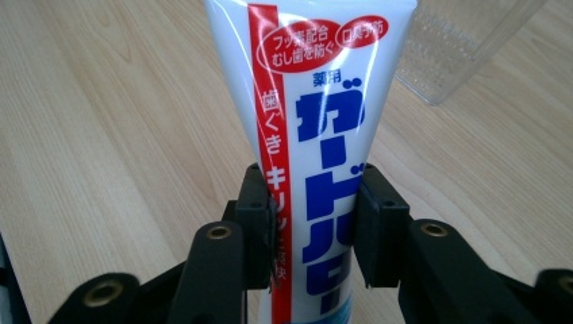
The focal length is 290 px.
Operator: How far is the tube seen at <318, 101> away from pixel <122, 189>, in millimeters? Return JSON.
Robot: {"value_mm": 178}
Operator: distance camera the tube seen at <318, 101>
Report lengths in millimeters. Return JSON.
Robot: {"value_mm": 71}
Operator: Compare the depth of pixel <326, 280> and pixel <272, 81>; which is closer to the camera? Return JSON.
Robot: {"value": "pixel <272, 81>"}
